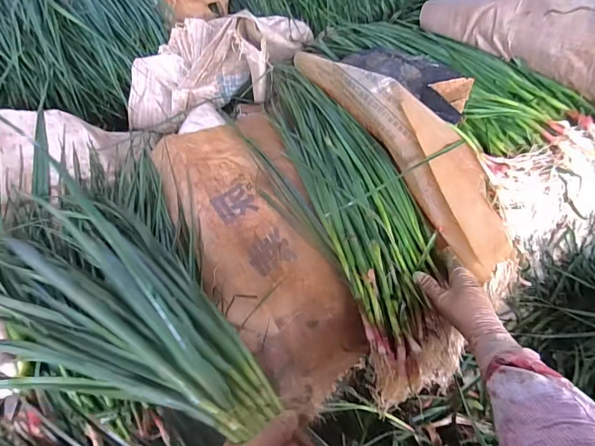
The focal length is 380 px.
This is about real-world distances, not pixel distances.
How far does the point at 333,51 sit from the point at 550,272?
700 mm

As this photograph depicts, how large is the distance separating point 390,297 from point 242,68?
748 millimetres

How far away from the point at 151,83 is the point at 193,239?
537 mm

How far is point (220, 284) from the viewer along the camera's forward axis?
59.5 cm

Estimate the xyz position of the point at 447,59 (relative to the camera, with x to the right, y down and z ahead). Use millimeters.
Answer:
(314, -341, 791)

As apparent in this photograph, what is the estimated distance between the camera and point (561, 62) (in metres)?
0.720

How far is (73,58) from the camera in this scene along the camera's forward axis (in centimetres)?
90.5

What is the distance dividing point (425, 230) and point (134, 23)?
0.885 meters

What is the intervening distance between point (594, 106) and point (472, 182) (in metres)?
0.287

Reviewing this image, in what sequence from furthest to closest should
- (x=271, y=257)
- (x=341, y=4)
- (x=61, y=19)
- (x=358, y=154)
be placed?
(x=341, y=4), (x=61, y=19), (x=358, y=154), (x=271, y=257)

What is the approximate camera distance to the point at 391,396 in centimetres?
55.6

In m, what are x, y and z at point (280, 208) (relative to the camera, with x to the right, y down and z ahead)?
(-0.029, -0.026, 0.659)

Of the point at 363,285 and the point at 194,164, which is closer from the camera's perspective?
the point at 363,285

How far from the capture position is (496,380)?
0.435 m

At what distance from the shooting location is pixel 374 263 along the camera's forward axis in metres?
0.569

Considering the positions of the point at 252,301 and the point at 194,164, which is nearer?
the point at 252,301

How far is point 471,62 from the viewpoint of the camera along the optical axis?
0.787m

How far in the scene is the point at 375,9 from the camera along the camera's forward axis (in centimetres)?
108.0

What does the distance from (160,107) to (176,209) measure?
0.421 metres

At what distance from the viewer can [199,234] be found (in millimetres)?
630

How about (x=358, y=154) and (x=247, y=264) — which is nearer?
(x=247, y=264)

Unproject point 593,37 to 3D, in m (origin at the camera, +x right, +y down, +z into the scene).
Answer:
(0.532, -0.335, 0.680)

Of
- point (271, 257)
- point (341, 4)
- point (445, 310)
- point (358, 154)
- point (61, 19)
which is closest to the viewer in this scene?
point (445, 310)
